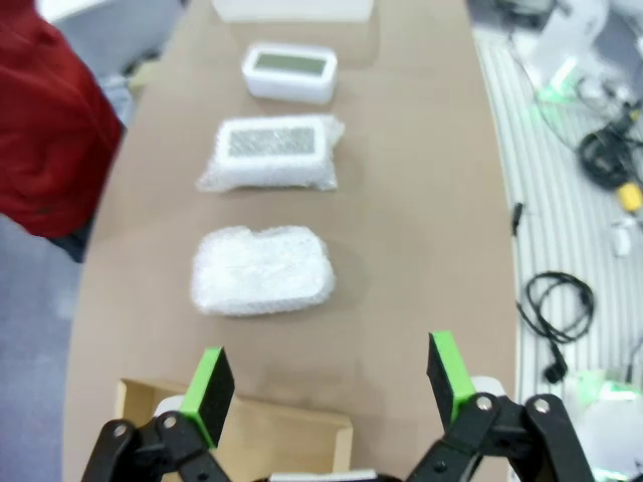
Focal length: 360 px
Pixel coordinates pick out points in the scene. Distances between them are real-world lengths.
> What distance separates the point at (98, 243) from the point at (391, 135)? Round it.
About 46 centimeters
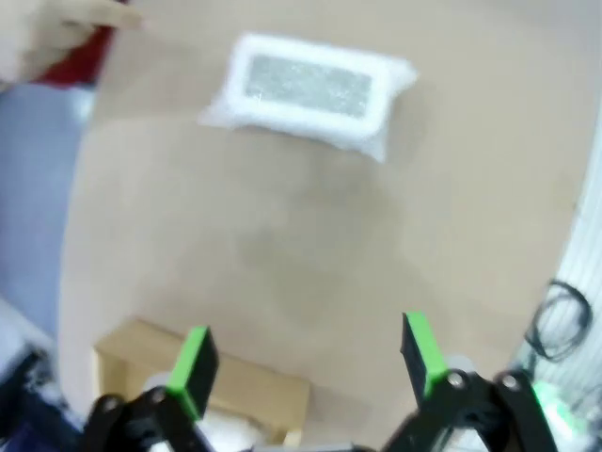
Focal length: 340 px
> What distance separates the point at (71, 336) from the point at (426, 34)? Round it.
About 62 centimeters
